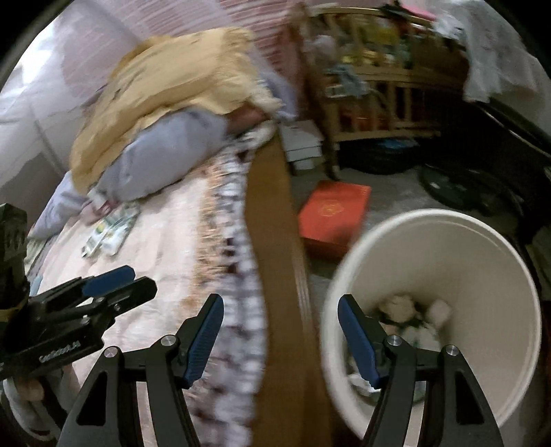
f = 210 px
ok so the wooden crib @ (378, 86) and the grey pillow @ (162, 155), which one is further away from the camera in this shot
[A] the wooden crib
[B] the grey pillow
Answer: A
Which has the larger depth value, the red box @ (333, 213) or the yellow pillow @ (179, 78)?
[A] the yellow pillow
[B] the red box
Answer: B
Distance of point (277, 265) from the lens?
[A] 34 centimeters
[B] 22 centimeters
[C] 14 centimeters
[D] 54 centimeters
Answer: B
From where this photo was taken, how far away is point (272, 278)?
[A] 149 centimeters
[B] 77 centimeters
[C] 21 centimeters
[D] 40 centimeters
Answer: C
